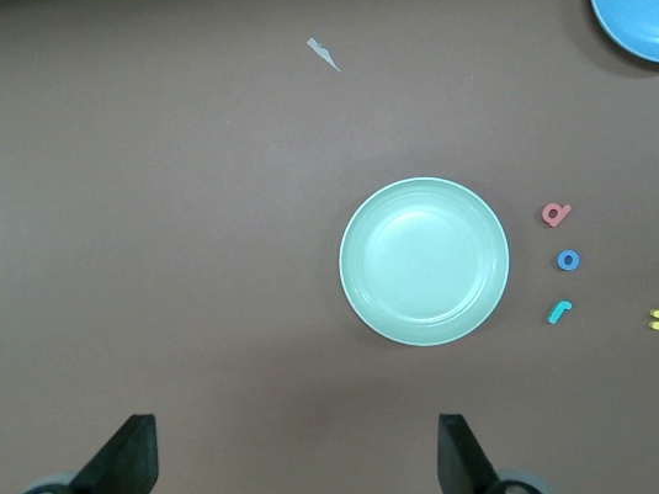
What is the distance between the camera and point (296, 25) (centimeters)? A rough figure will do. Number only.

57

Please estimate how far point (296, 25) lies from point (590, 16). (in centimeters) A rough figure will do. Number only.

35

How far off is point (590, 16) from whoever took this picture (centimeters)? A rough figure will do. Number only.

56

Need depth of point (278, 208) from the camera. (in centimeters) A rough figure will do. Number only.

58

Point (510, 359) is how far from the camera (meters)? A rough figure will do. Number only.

0.58

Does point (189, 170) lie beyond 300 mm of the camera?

Yep.

